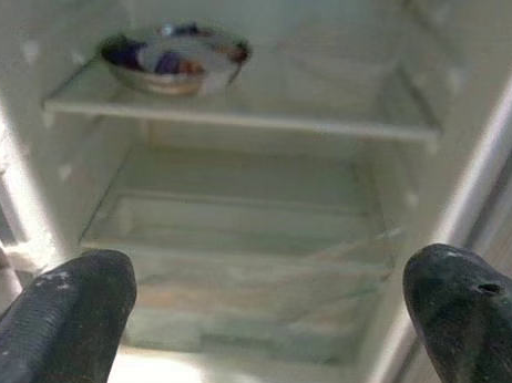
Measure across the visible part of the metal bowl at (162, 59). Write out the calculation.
Physical span ~ 14.7 cm
Opposite edges: (104, 59), (247, 59)
Apparent span = 247 - 104 = 143 px
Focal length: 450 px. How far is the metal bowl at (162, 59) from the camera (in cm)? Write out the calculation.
Distance = focal length * physical span / apparent span = 450 * 14.7 / 143 = 46.3 cm
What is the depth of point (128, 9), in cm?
60.3
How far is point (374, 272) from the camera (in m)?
0.54
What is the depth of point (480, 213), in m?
0.36
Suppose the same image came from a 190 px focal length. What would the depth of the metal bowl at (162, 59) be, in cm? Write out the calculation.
Distance = focal length * physical span / apparent span = 190 * 14.7 / 143 = 19.5 cm
